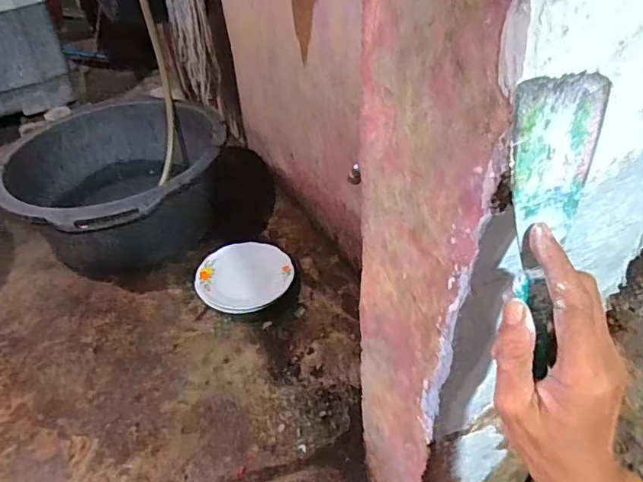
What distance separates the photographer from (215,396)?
3.131ft

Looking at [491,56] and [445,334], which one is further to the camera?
[445,334]

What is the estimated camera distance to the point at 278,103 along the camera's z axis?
120.4cm

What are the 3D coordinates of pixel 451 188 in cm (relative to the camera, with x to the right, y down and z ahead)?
(8.2, -3.3, 32.5)

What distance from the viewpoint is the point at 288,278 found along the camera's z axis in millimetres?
1162

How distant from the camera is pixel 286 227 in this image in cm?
131.3

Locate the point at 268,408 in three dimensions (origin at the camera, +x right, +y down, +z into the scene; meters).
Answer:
(-0.095, 0.301, 0.923)

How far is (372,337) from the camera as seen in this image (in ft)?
1.714

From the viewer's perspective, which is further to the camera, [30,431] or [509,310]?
[30,431]

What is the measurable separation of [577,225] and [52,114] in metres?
2.040

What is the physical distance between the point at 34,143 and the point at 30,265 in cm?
39.4

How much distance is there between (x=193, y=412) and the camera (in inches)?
36.31

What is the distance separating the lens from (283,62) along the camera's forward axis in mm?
1103

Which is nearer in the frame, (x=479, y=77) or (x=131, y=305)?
(x=479, y=77)

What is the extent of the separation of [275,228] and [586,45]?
1115 mm

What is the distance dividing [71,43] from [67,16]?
117mm

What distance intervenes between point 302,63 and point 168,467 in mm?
776

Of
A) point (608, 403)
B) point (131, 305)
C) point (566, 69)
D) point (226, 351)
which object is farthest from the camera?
point (131, 305)

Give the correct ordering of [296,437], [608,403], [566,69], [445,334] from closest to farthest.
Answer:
1. [566,69]
2. [608,403]
3. [445,334]
4. [296,437]

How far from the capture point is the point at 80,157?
5.096ft

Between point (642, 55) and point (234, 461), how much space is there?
2.582ft

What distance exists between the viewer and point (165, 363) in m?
1.019

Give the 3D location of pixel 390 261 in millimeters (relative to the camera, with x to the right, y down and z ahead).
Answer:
(58, 18, 433)
